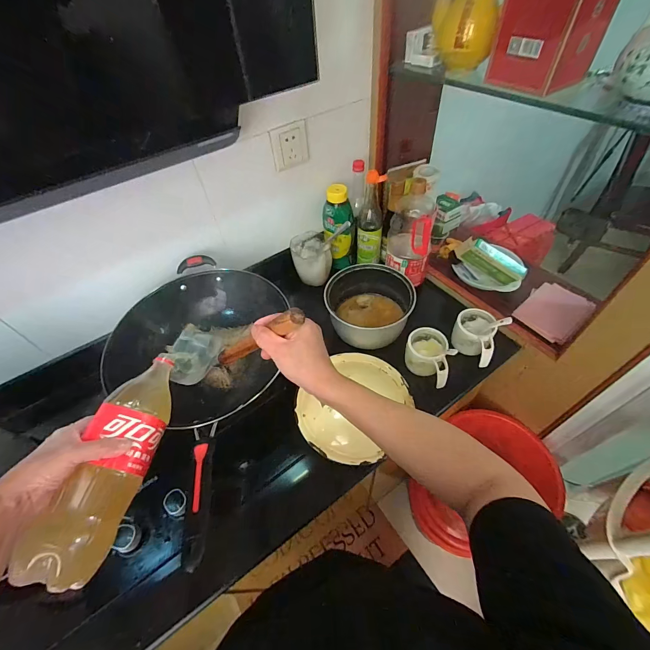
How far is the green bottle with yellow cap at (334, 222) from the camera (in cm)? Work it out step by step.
Edges: (335, 183), (342, 269)
Actual size ~ 23.2 cm
Apparent size = sqrt((342 - 335)**2 + (269 - 183)**2) = 86 px
Focal length ~ 320 px
Distance from the camera = focal length * actual size / apparent size = 320 * 23.2 / 86 = 86.3 cm
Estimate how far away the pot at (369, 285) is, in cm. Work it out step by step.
Edges: (323, 300), (416, 300)
Actual size ~ 22.5 cm
Apparent size = 416 - 323 = 93 px
Distance from the camera = focal length * actual size / apparent size = 320 * 22.5 / 93 = 77.4 cm
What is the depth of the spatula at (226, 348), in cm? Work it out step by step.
Edges: (170, 380), (301, 310)
Actual size ~ 21.7 cm
Apparent size = sqrt((301 - 170)**2 + (380 - 310)**2) = 149 px
Distance from the camera = focal length * actual size / apparent size = 320 * 21.7 / 149 = 46.6 cm
